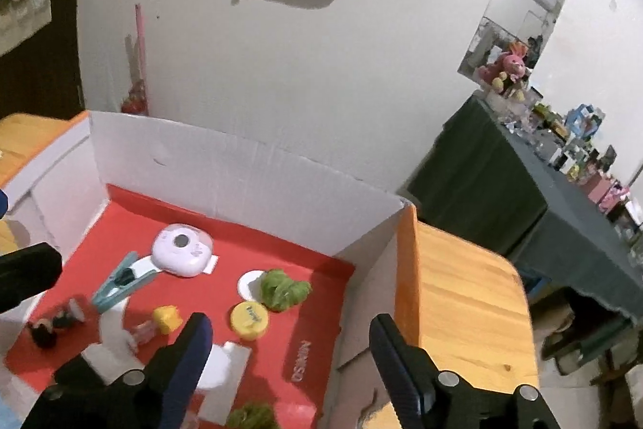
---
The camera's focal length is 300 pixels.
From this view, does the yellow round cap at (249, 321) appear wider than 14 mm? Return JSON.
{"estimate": true}
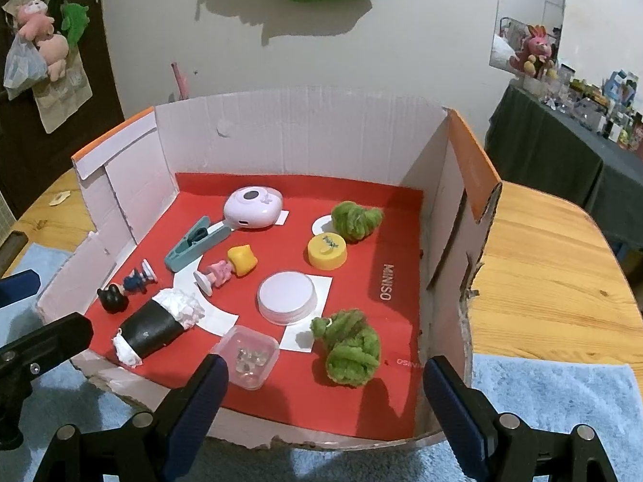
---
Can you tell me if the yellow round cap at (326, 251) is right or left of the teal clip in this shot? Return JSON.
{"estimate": "right"}
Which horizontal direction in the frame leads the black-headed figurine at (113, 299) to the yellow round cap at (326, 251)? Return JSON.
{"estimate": "right"}
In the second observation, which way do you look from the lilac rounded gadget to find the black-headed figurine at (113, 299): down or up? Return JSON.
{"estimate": "down"}
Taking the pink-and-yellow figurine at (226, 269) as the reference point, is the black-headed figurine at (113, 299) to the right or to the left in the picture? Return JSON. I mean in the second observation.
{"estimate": "left"}
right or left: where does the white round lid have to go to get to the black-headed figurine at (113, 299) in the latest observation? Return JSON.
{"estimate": "left"}
